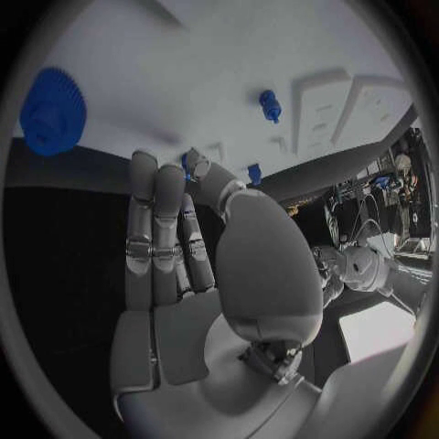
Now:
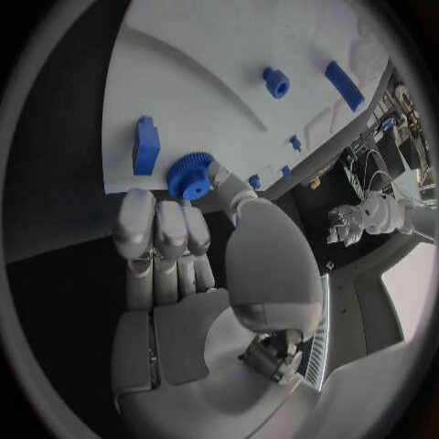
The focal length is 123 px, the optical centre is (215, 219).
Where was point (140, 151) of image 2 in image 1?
moved
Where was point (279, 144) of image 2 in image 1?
[234, 98]
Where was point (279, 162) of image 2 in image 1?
[241, 148]
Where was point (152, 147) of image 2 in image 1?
moved
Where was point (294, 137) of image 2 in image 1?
[268, 94]
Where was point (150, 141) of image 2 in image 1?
moved
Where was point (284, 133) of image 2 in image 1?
[243, 64]
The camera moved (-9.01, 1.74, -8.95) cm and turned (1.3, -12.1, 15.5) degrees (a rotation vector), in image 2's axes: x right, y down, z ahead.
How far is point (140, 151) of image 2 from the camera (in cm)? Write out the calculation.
Same point in image 1: it moved, so can't triangulate
Depth by eye: about 5.4 cm
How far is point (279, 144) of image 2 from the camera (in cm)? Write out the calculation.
Same point in image 1: (234, 98)
Lens distortion: too large to triangulate
Depth by eye: about 16.6 cm
